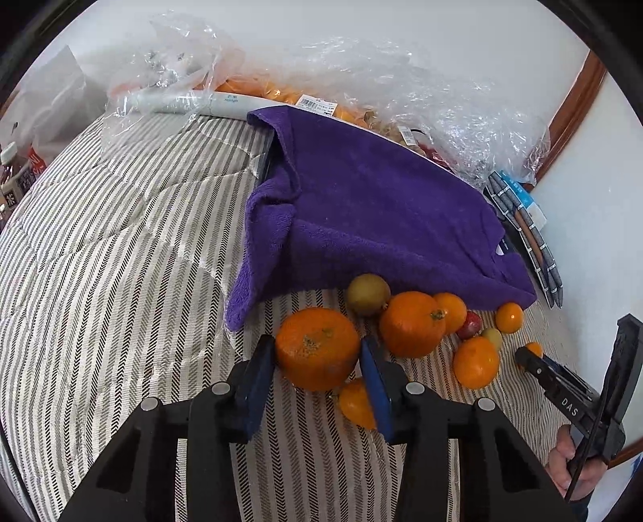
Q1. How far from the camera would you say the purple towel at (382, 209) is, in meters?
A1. Roughly 0.223 m

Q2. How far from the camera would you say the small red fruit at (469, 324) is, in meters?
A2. Roughly 0.167 m

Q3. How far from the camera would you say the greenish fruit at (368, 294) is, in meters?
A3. Roughly 0.142 m

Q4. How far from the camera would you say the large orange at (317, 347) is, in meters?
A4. Roughly 0.105 m

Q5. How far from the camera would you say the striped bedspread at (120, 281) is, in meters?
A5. Roughly 0.110 m

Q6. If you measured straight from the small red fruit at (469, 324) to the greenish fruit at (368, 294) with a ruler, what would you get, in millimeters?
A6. Roughly 99 mm

